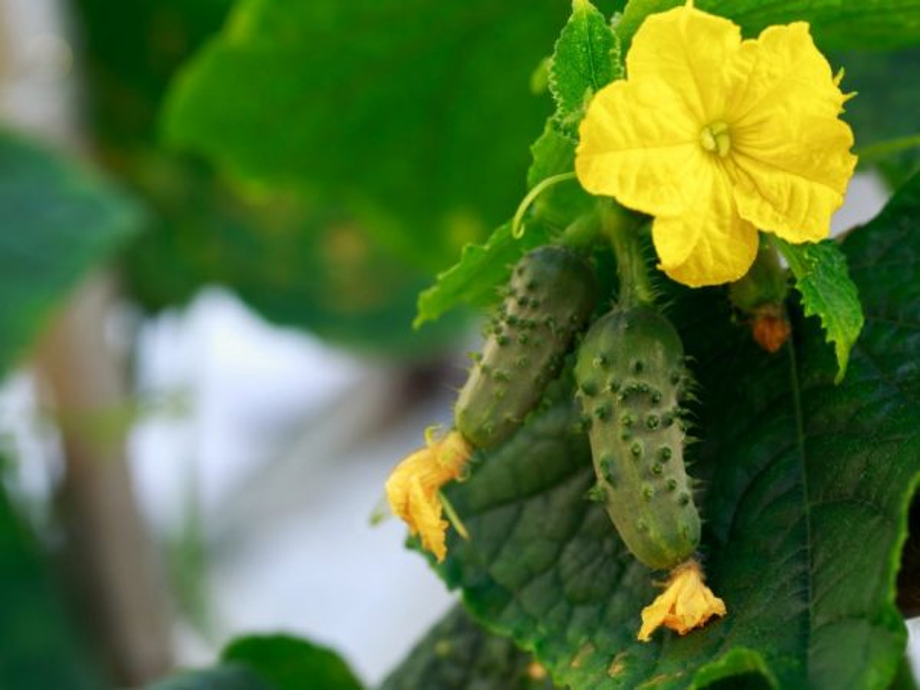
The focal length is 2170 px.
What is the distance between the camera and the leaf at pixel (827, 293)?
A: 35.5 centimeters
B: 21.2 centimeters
A
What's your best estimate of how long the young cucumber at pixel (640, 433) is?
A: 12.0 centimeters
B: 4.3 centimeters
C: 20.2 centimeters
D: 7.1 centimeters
B
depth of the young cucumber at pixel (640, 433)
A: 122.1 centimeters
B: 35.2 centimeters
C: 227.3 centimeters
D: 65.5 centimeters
B
